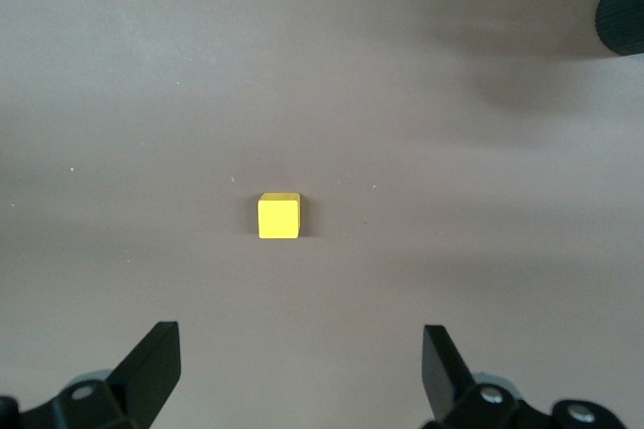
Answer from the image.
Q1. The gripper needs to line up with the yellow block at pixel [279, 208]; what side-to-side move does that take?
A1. 53 millimeters left to line up with the yellow block at pixel [279, 208].

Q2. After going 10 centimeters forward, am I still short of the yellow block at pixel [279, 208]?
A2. Yes

